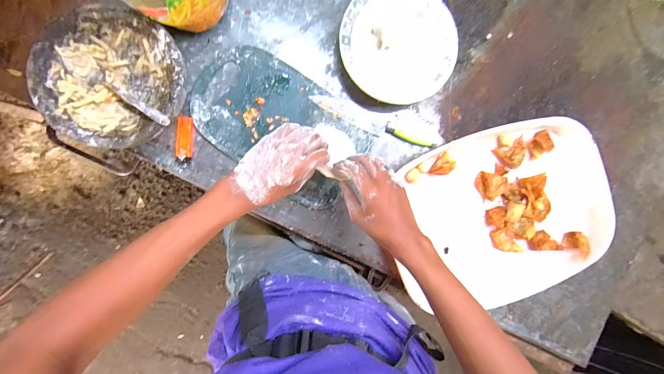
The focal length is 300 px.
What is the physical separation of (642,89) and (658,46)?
0.083 m

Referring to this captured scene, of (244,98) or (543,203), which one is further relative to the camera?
(543,203)

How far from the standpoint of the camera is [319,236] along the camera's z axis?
0.521 metres

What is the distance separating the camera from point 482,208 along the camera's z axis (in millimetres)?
554

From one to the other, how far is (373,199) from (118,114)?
1.313ft

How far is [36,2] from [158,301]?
1.097 m

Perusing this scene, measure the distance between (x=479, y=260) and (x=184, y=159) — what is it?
1.846ft

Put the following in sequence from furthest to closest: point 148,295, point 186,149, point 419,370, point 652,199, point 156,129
point 652,199
point 186,149
point 156,129
point 419,370
point 148,295

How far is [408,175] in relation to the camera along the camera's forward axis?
530 mm

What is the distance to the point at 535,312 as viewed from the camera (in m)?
0.573

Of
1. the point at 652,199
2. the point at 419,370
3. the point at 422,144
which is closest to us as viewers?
the point at 419,370

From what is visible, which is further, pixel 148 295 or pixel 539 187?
pixel 539 187

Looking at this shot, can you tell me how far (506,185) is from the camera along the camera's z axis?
531mm

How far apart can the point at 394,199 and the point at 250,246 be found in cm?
31.3

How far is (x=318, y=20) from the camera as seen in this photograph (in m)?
0.513

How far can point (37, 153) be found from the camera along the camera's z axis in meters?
1.135

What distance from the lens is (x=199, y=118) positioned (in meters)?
0.484

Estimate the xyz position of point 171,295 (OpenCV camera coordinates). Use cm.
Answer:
(-66.1, 44.9, 121.9)

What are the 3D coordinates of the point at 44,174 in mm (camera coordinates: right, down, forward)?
(-1116, -49, 1147)

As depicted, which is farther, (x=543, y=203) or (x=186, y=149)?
(x=543, y=203)

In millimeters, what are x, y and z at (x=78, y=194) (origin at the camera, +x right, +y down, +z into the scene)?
(-992, 30, 1154)

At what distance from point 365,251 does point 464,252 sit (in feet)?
0.669

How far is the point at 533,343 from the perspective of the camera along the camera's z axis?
1.928 ft
